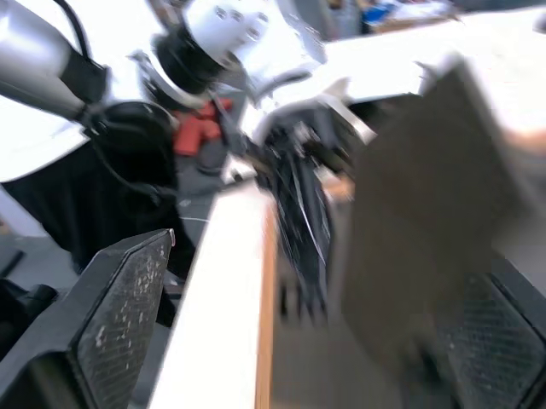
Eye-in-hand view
(1) Check whether the distance from the camera to point <437, 330> is below 20 cm.
a: Yes b: No
Solution: a
(2) How far do you reckon point <494, 354> is from point <95, 358>?
a: 4.2 cm b: 7.8 cm
Solution: b
(3) For point <95, 358> and point <285, 62>, which is farther from the camera?
a: point <95, 358> b: point <285, 62>
Solution: b
